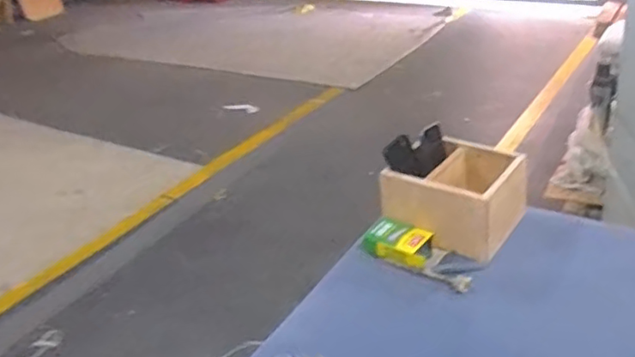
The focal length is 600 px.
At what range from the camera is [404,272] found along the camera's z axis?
1019mm

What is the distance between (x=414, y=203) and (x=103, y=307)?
5.047 feet

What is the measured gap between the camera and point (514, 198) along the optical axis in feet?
3.53

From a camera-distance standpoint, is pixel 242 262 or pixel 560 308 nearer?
pixel 560 308

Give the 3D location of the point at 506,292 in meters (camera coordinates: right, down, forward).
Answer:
(0.315, 0.188, 0.974)

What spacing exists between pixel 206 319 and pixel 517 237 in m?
1.47

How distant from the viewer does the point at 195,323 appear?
2.26 m

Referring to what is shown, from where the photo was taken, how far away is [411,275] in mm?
1001

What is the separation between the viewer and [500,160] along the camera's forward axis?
1.14 metres

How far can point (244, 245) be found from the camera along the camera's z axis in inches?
90.94

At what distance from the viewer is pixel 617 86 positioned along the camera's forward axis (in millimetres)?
1456

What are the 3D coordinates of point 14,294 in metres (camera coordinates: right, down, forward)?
(-1.143, 0.436, 2.465)

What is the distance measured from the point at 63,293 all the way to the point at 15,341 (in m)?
0.22

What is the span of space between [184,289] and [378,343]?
142.0 centimetres

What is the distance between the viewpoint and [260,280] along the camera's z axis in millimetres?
2332

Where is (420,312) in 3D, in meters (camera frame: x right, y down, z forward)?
(0.170, 0.217, 0.975)

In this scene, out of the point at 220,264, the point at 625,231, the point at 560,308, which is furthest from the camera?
the point at 220,264

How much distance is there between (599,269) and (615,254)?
55 mm

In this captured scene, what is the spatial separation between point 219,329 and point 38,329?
611 millimetres

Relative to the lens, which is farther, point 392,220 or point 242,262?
point 242,262

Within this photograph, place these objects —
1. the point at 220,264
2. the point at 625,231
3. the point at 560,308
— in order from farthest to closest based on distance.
1. the point at 220,264
2. the point at 625,231
3. the point at 560,308

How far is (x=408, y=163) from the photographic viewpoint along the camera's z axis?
1108 millimetres

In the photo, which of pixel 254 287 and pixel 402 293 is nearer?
pixel 402 293
